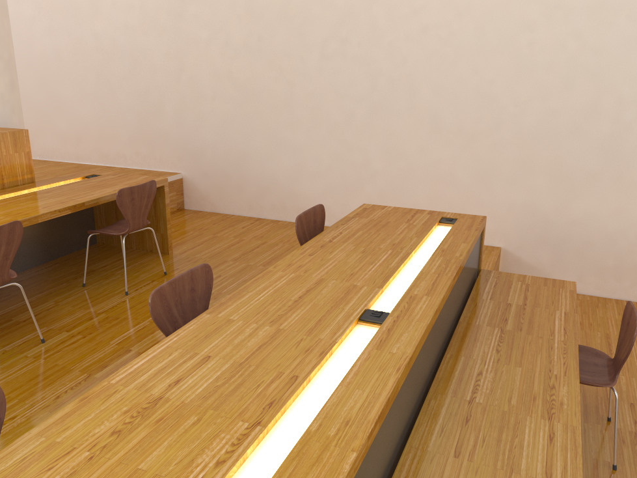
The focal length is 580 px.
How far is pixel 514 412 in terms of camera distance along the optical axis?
2025 millimetres

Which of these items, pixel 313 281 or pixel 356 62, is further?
pixel 356 62

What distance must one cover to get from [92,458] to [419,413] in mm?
1199

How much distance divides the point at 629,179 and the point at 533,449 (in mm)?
3178

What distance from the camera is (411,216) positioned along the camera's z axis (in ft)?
11.0

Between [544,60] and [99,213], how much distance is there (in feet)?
12.1

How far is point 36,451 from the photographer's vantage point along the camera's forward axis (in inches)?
51.9

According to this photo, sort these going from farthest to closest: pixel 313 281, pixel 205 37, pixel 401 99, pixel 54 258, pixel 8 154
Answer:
1. pixel 205 37
2. pixel 401 99
3. pixel 54 258
4. pixel 8 154
5. pixel 313 281

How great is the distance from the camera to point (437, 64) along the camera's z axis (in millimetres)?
4622

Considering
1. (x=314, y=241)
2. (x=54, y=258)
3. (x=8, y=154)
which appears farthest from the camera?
(x=54, y=258)

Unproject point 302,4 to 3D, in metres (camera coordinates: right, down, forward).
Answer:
(-0.13, -2.00, 4.91)

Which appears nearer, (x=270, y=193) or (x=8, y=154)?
(x=8, y=154)

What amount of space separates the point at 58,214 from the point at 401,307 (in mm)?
2336

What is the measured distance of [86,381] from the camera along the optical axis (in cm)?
274

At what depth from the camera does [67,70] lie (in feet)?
19.9

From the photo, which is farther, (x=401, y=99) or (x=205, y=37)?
(x=205, y=37)

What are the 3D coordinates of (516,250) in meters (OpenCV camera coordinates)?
(1.64, 0.09, 4.78)

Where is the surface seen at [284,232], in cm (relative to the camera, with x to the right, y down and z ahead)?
(-30, -6, 515)

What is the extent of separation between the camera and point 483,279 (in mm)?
3265

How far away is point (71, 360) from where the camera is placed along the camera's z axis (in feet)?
9.63

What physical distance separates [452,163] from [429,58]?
34.0 inches

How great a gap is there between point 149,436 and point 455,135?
3903 millimetres

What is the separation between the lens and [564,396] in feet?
6.96
